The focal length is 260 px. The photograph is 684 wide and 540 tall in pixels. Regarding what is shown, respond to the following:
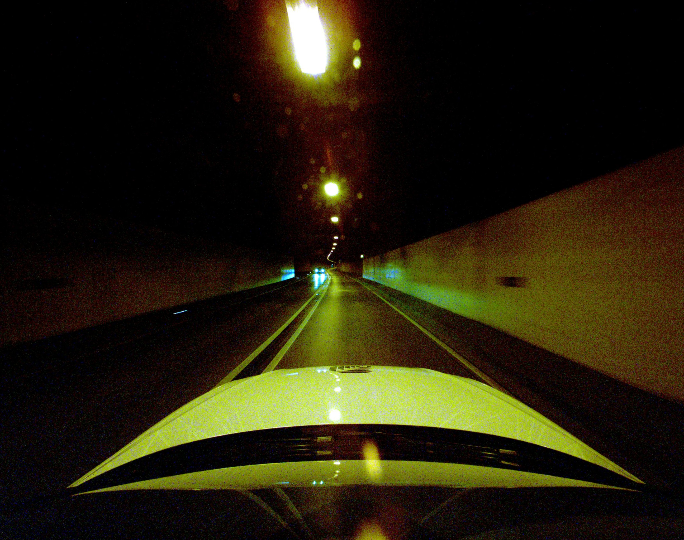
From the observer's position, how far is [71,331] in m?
5.64

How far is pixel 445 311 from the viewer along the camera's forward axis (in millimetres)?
7954

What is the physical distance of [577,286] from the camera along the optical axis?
3782mm

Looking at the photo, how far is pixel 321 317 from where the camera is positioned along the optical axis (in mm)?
7729

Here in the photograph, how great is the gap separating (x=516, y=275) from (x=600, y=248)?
1758 mm

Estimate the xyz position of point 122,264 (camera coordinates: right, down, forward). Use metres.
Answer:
(-6.17, -0.10, 7.04)

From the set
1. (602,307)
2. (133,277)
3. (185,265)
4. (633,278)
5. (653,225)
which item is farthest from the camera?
(185,265)

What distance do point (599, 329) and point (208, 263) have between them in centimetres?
1282

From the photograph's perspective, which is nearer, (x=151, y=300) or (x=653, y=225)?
(x=653, y=225)

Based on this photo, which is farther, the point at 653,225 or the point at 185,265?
the point at 185,265

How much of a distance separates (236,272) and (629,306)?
50.3ft

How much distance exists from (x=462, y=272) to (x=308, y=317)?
4.79 meters

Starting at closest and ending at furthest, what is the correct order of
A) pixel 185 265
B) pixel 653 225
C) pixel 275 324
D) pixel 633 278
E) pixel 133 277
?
pixel 653 225 → pixel 633 278 → pixel 275 324 → pixel 133 277 → pixel 185 265

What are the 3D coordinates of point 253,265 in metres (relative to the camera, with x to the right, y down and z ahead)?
(-6.49, -0.21, 17.88)

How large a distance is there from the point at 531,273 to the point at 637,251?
69.0 inches

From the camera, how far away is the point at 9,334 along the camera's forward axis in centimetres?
467

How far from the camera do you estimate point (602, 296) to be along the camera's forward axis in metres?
3.40

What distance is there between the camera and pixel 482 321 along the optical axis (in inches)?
251

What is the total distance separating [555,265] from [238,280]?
48.4ft

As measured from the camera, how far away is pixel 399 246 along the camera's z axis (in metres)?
15.6

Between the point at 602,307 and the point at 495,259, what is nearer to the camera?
the point at 602,307

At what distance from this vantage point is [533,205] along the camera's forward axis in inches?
184

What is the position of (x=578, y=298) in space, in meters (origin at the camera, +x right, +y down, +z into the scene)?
(3.40, 0.43, 3.75)
